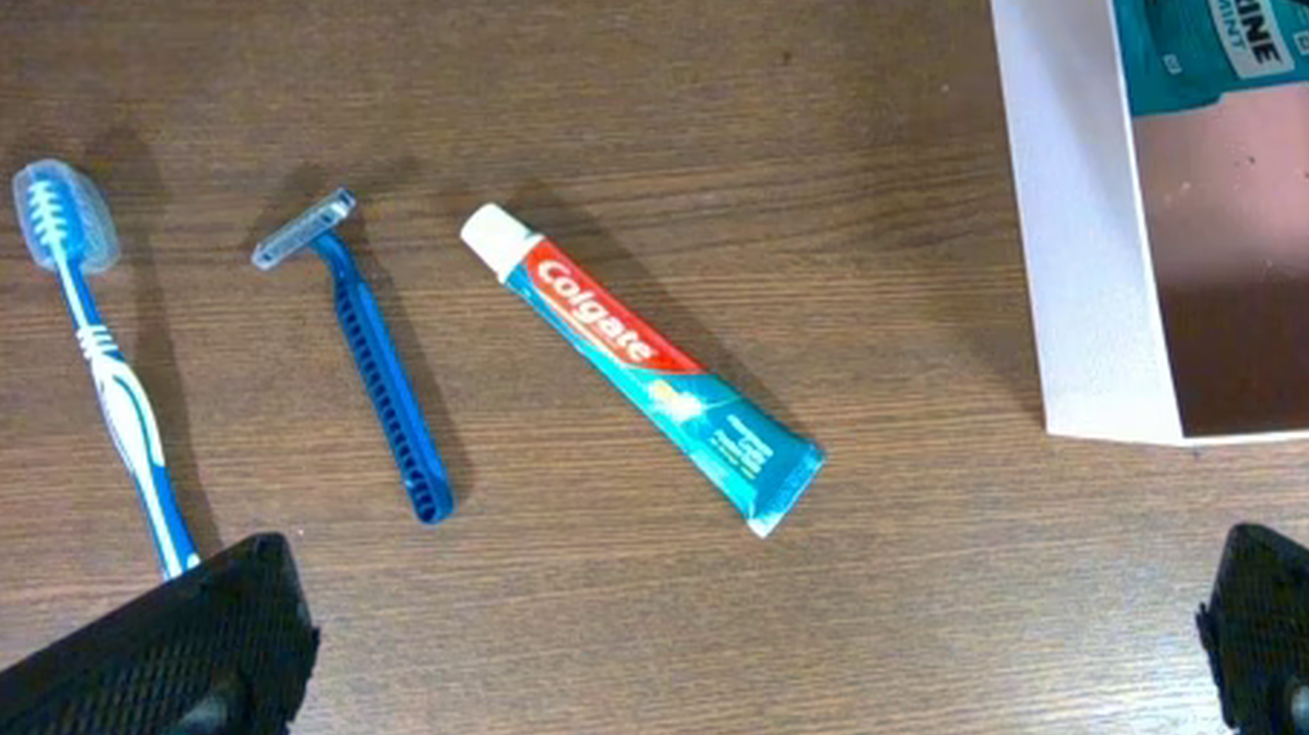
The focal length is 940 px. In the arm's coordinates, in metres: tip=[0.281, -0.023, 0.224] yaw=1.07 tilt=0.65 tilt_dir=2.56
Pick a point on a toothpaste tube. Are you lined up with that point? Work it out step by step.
Toothpaste tube: pixel (742, 448)
Spot straight below the gripper: (722, 476)
Offset right in the image ≈ 0.007 m
Offset up in the image ≈ 0.010 m
Image right, in the arm's axes = (cos(yaw), sin(yaw)) = (cos(1.07), sin(1.07)) = (0.480, 0.877)
Image up, in the arm's axes = (-sin(yaw), cos(yaw)) = (-0.877, 0.480)
Move = offset right * image right + offset up * image up = 0.007 * (0.480, 0.877) + 0.010 * (-0.877, 0.480) = (-0.005, 0.011) m
Target = tip + move = (0.281, -0.023) + (-0.005, 0.011) = (0.276, -0.012) m
Distance to move = sqrt((-0.005)^2 + 0.011^2) = 0.012 m
Lined up (within 0.02 m)? 0.012 < 0.02, so yes
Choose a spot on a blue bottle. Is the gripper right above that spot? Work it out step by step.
Blue bottle: pixel (1221, 36)
Spot straight below the gripper: (722, 476)
Offset right in the image ≈ 0.136 m
Offset up in the image ≈ 0.124 m
Image right, in the arm's axes = (cos(yaw), sin(yaw)) = (cos(1.07), sin(1.07)) = (0.480, 0.877)
Image up, in the arm's axes = (-sin(yaw), cos(yaw)) = (-0.877, 0.480)
Move = offset right * image right + offset up * image up = 0.136 * (0.480, 0.877) + 0.124 * (-0.877, 0.480) = (-0.043, 0.179) m
Target = tip + move = (0.281, -0.023) + (-0.043, 0.179) = (0.238, 0.156) m
Distance to move = sqrt((-0.043)^2 + 0.179^2) = 0.184 m
Lined up (within 0.02 m)? 0.184 >= 0.02, so no
